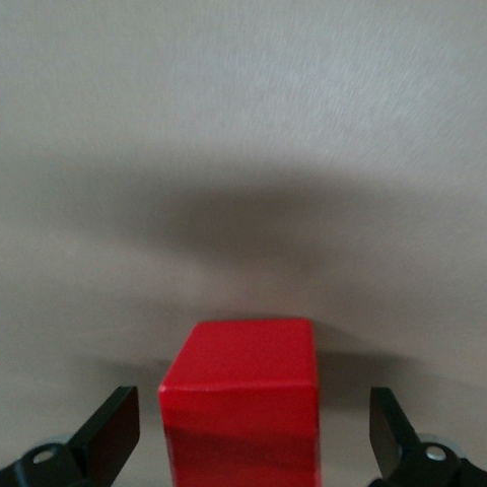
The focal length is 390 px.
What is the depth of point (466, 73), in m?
0.133
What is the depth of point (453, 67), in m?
0.132
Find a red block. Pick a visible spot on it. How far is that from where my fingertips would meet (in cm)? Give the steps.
Where the fingertips would meet: at (255, 396), depth ~ 16.4 cm
Red block: at (239, 386), depth ~ 11.7 cm
Forward = object depth - fingertip depth = 11.7 - 16.4 = -4.7 cm
Right of the fingertips ~ -0.2 cm
Down from the fingertips ~ -2.1 cm
Straight-line distance = sqrt(forward**2 + right**2 + down**2) = sqrt((-4.7)**2 + (-0.2)**2 + (-2.1)**2) = 5.2 cm
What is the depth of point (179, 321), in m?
0.159
